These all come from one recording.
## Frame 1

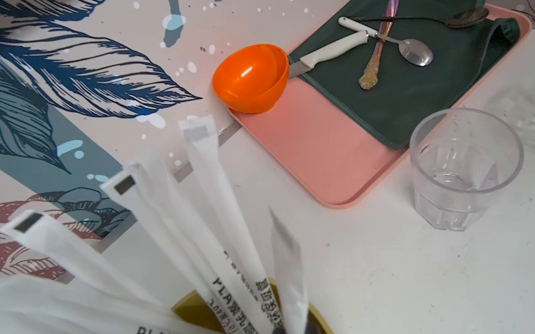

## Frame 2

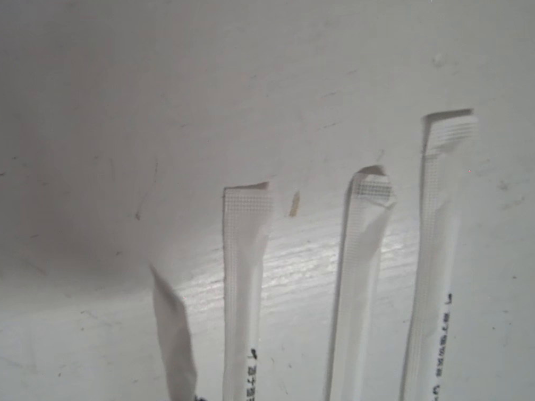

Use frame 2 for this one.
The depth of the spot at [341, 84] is 11.5 cm.
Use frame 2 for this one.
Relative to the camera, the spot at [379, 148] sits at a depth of 12.4 cm.
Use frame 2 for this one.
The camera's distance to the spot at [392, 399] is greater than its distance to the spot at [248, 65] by 5.0 cm.
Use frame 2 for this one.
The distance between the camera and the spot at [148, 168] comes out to 10.6 cm.
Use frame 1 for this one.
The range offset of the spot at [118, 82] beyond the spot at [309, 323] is 30.7 cm.
